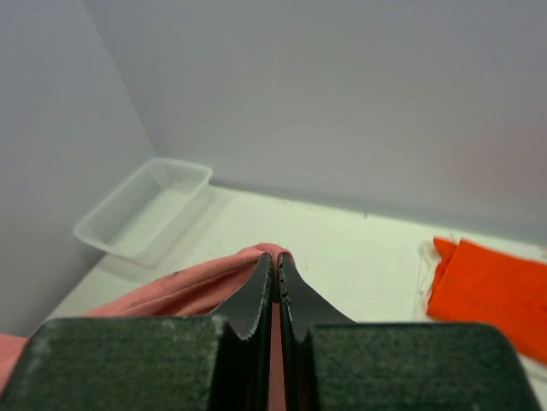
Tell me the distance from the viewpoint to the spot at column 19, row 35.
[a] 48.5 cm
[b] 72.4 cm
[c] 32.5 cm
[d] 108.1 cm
b
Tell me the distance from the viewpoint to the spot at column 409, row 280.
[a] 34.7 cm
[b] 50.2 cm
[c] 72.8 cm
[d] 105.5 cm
c
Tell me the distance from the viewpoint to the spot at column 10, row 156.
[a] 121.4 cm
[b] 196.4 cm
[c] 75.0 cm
c
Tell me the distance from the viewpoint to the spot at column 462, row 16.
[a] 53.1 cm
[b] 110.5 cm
a
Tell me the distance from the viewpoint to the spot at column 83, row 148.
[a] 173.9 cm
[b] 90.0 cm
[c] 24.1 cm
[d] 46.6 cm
b
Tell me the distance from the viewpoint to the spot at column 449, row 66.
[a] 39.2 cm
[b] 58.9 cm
b
